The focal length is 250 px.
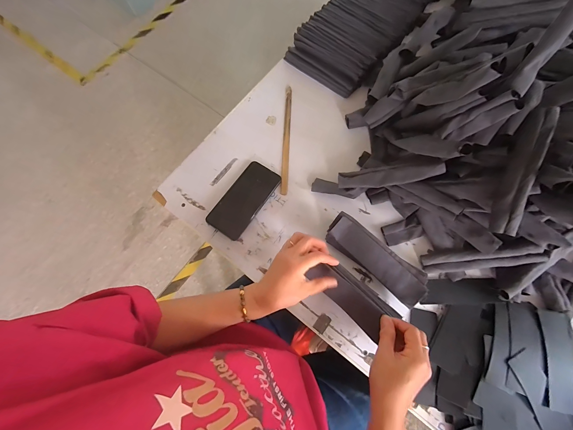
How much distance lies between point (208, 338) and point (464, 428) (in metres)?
0.43

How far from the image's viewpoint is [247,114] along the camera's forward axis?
0.58 metres

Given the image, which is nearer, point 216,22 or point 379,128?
point 379,128

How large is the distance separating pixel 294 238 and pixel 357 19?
0.56m

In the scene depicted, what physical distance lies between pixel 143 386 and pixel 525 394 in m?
0.55

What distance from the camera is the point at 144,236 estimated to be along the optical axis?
1.32 meters

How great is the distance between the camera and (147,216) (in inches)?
53.17

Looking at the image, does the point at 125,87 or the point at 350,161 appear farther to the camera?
the point at 125,87

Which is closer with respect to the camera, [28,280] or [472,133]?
[472,133]

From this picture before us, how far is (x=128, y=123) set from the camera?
1568mm

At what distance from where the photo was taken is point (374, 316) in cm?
40.8

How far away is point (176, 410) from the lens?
20.1 cm

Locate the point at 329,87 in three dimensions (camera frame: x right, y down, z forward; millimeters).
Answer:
(104, -303, 595)

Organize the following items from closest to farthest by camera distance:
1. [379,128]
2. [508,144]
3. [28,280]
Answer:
[508,144] → [379,128] → [28,280]

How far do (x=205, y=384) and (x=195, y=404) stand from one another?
2.0 cm

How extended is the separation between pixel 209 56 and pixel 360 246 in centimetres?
177.0

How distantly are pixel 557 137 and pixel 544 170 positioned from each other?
52mm

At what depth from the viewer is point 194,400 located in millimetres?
216

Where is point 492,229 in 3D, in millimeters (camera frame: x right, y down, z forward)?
(316, 22, 384)

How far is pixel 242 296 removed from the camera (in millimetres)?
389

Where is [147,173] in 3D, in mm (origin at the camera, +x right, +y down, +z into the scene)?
(-787, -236, 1413)

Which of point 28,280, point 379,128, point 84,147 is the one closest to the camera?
point 379,128

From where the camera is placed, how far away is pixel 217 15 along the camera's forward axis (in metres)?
1.67
